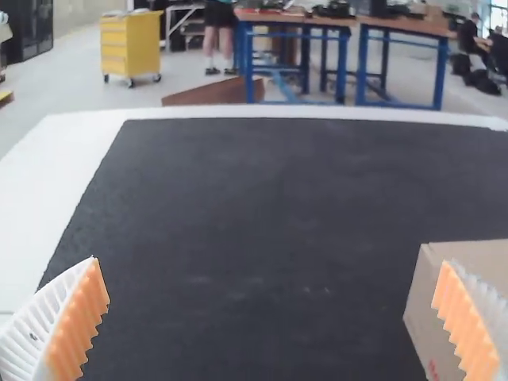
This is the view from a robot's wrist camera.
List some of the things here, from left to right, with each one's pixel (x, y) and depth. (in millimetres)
- black cabinet: [31, 21]; 6042 mm
- yellow tool cabinet: [130, 48]; 4058 mm
- brown wooden board: [231, 90]; 2995 mm
- brown wooden board: [243, 15]; 2554 mm
- blue workbench: [249, 63]; 2827 mm
- brown wooden board: [316, 20]; 2583 mm
- blue workbench: [371, 88]; 3583 mm
- brown wooden board: [403, 25]; 2659 mm
- black backpack: [460, 63]; 6152 mm
- black backpack: [479, 79]; 5499 mm
- cardboard box: [488, 260]; 324 mm

